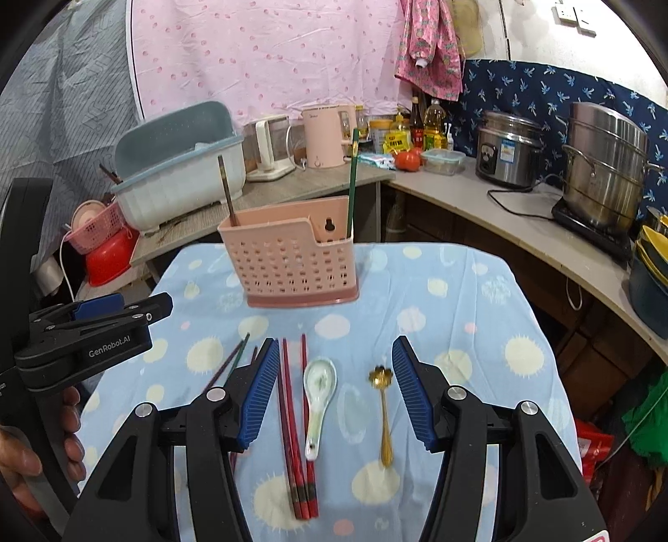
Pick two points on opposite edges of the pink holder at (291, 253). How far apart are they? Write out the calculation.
Real size ≈ 15.9 cm
Edge pixels: (281, 204), (294, 307)
Size in pixels = √((294 - 281)² + (307 - 204)²) = 104 px
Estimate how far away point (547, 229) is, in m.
0.488
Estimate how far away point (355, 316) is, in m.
0.372
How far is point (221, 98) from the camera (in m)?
0.657
